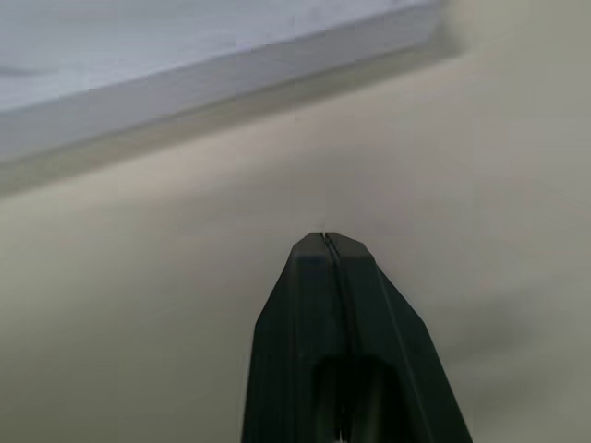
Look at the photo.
I'd like the distance from the camera to the spot at pixel column 365, row 79.
Approx. 12.5 cm
Which of the spot at pixel column 345, row 410 and the spot at pixel column 256, row 93 is at the front, depth-wise?
The spot at pixel column 345, row 410
Along the viewing direction, how far away is the spot at pixel column 215, row 162?
Approx. 11.0 cm
From this vantage point, how far off is the spot at pixel column 178, row 127?
Approx. 11.2 cm
